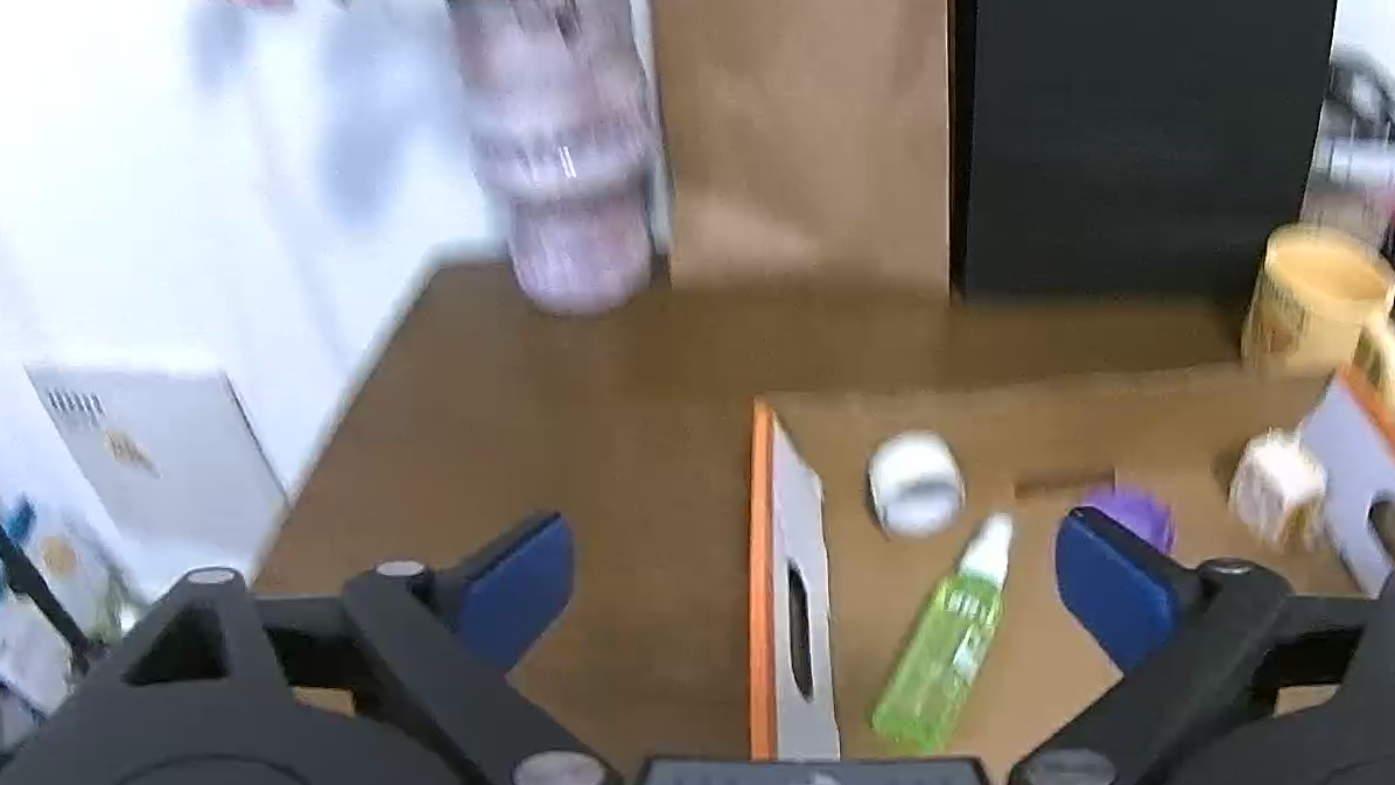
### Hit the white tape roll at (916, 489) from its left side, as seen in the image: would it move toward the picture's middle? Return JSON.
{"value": "no"}

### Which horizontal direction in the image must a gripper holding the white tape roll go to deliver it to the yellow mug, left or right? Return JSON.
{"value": "right"}

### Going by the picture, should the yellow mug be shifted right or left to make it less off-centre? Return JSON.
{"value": "left"}

